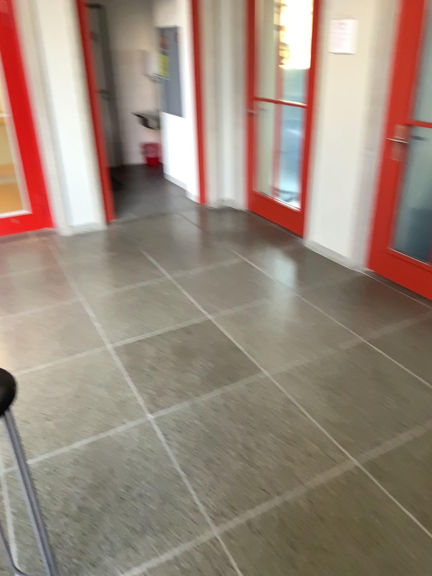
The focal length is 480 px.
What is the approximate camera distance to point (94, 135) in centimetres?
438

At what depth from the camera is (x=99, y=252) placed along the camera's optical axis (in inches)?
164

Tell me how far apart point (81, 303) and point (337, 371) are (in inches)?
70.5

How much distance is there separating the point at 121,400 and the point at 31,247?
2392mm

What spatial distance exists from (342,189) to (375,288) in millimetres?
806

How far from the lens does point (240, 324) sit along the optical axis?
3061 mm

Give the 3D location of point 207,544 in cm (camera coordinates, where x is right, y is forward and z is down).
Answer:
(-4, 173, 93)

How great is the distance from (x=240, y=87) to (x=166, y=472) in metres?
3.79

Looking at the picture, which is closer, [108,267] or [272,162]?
[108,267]

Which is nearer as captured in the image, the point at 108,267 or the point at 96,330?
the point at 96,330

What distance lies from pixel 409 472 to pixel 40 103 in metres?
3.91

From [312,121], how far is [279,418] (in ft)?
8.39

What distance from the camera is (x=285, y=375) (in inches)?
102

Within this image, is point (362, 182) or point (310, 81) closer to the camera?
point (362, 182)

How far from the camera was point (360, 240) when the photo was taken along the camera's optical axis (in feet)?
11.8

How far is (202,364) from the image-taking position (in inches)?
106

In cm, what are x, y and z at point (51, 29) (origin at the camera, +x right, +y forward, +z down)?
(-133, 387, -207)

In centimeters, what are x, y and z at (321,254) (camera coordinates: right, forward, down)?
(87, 399, -27)

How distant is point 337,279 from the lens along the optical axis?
11.8ft

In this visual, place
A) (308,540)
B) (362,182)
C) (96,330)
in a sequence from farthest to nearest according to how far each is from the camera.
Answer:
(362,182), (96,330), (308,540)

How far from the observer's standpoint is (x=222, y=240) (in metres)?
4.34

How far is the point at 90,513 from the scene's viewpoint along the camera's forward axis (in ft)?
6.10

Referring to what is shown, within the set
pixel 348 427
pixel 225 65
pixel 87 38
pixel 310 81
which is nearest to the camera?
pixel 348 427
